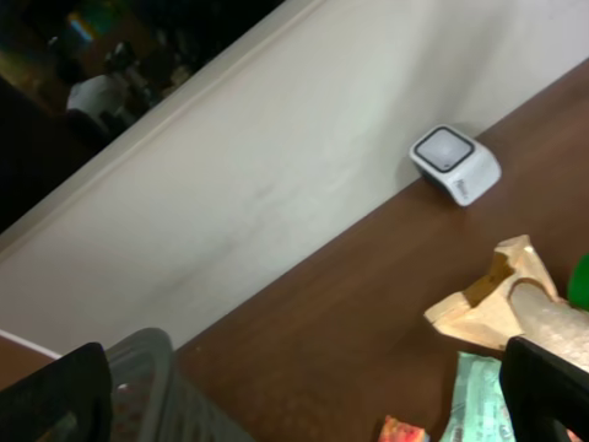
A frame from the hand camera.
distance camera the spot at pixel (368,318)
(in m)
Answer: 0.612
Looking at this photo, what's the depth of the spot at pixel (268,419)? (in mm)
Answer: 595
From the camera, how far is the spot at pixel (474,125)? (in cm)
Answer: 73.7
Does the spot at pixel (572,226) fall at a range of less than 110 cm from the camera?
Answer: Yes.
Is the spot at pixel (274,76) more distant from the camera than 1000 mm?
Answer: No.
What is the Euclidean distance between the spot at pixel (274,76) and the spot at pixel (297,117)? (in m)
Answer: 0.076
